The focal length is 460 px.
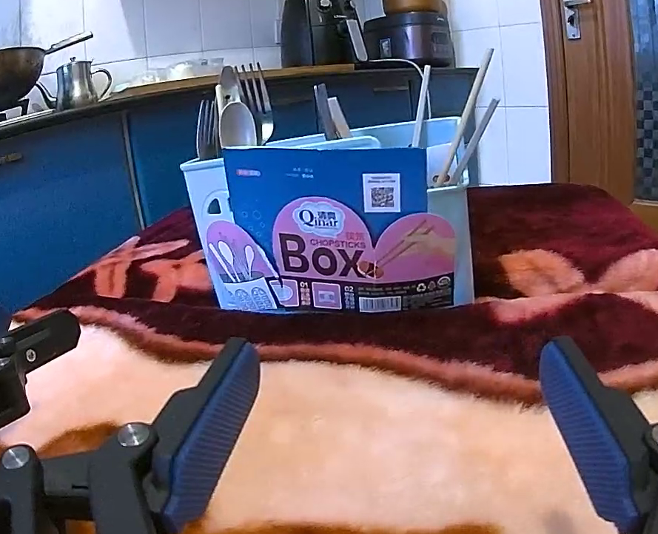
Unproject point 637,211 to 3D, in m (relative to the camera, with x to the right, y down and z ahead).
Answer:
(0.990, -0.162, 1.214)

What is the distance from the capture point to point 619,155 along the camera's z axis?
1.204 metres

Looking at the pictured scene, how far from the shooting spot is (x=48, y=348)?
6.48 inches

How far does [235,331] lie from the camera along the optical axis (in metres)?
0.288

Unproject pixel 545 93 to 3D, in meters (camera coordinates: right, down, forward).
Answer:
(0.718, -0.579, 1.316)

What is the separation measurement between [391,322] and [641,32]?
4.497ft

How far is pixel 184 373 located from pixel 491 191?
42.4cm

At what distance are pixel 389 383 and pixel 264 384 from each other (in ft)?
0.210

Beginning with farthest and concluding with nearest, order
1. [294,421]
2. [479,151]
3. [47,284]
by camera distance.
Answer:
[479,151] → [47,284] → [294,421]

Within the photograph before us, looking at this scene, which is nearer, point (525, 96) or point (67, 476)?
point (67, 476)

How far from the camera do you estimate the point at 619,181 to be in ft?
4.055

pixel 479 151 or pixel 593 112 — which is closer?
pixel 593 112

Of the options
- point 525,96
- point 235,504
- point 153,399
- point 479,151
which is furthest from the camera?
point 479,151

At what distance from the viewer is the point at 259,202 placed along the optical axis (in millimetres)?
268

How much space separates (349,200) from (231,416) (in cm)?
16.9

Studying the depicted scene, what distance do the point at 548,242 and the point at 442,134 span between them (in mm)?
138

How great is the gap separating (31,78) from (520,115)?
58.07 inches

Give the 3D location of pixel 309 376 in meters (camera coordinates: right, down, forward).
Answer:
(-0.011, 0.056, 0.229)

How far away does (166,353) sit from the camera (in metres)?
0.266

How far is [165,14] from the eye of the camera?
1.172m

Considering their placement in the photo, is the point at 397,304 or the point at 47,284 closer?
the point at 397,304

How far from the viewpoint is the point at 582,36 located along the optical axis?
1.139m

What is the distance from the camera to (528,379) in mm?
196
